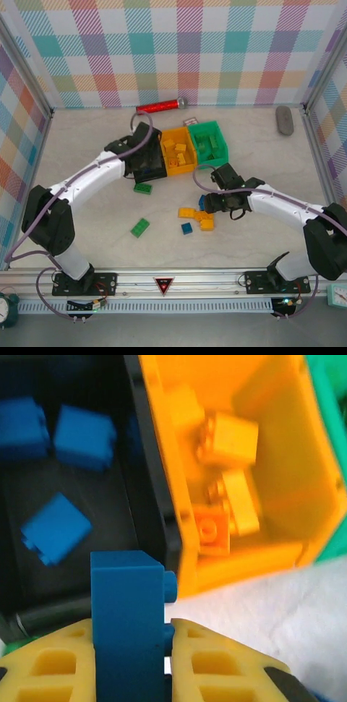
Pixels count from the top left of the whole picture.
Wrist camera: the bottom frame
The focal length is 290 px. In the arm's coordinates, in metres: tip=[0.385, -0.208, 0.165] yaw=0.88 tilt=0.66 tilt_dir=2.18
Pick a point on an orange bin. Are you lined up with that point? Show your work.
Orange bin: at (289, 420)
Going straight down, the gripper lands at: (134, 637)
Gap right in the image ≈ 0.137 m
Gap up in the image ≈ 0.136 m
Image right, in the arm's axes = (cos(yaw), sin(yaw)) = (cos(0.88), sin(0.88)) = (0.637, 0.771)
Image up, in the arm's axes = (-sin(yaw), cos(yaw)) = (-0.771, 0.637)
Move = gap right × image right + gap up × image up = 0.137 × (0.637, 0.771) + 0.136 × (-0.771, 0.637) = (-0.018, 0.192) m
Goal = tip + move = (0.385, -0.208) + (-0.018, 0.192) = (0.367, -0.016) m
Length of the move = √((-0.018)² + 0.192²) = 0.193 m
Lined up (within 0.02 m)? 0.193 ≥ 0.02, so no
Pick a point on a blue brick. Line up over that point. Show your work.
Blue brick: at (125, 604)
Going straight down, the gripper lands at: (134, 637)
Gap right in the image ≈ -0.007 m
Gap up in the image ≈ 0.012 m
Image right, in the arm's axes = (cos(yaw), sin(yaw)) = (cos(0.88), sin(0.88)) = (0.637, 0.771)
Image up, in the arm's axes = (-sin(yaw), cos(yaw)) = (-0.771, 0.637)
Move = gap right × image right + gap up × image up = -0.007 × (0.637, 0.771) + 0.012 × (-0.771, 0.637) = (-0.014, 0.002) m
Goal = tip + move = (0.385, -0.208) + (-0.014, 0.002) = (0.371, -0.206) m
Length of the move = √((-0.014)² + 0.002²) = 0.014 m
Already lined up (within 0.02 m)? 0.014 < 0.02, so yes
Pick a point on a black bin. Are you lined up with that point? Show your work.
Black bin: at (150, 499)
Going straight down, the gripper lands at: (134, 637)
Gap right in the image ≈ 0.026 m
Gap up in the image ≈ 0.067 m
Image right, in the arm's axes = (cos(yaw), sin(yaw)) = (cos(0.88), sin(0.88)) = (0.637, 0.771)
Image up, in the arm's axes = (-sin(yaw), cos(yaw)) = (-0.771, 0.637)
Move = gap right × image right + gap up × image up = 0.026 × (0.637, 0.771) + 0.067 × (-0.771, 0.637) = (-0.035, 0.063) m
Goal = tip + move = (0.385, -0.208) + (-0.035, 0.063) = (0.350, -0.145) m
Length of the move = √((-0.035)² + 0.063²) = 0.072 m
Lined up (within 0.02 m)? 0.072 ≥ 0.02, so no
